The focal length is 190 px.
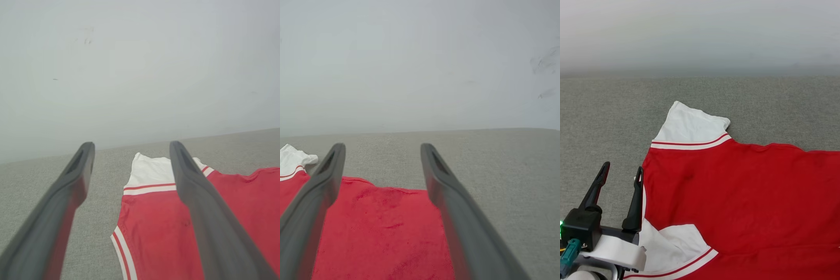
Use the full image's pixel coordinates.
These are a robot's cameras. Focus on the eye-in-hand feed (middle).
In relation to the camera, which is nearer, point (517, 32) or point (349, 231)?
point (349, 231)

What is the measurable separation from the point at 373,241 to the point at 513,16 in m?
0.57

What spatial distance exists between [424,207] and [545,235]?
5.52 inches

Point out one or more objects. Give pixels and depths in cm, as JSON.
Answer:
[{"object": "garment", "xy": [382, 233], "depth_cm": 22.9}]

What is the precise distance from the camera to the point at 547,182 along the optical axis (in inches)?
12.56

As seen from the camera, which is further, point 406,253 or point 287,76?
point 287,76

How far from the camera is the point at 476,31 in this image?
0.51m

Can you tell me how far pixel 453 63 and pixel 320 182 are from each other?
1.775 feet

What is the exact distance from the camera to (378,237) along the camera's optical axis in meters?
0.23

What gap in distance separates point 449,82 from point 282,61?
20.51 inches

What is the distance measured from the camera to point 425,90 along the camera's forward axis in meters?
0.58

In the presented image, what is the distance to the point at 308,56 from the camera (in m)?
0.52

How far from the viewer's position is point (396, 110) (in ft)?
2.01

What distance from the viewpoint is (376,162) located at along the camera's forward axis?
0.36m

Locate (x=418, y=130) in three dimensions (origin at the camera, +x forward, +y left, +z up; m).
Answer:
(0.652, 0.007, 0.034)

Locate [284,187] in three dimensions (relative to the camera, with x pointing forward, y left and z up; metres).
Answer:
(0.295, 0.237, -0.084)

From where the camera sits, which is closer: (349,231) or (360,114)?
(349,231)

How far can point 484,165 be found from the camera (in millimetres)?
351
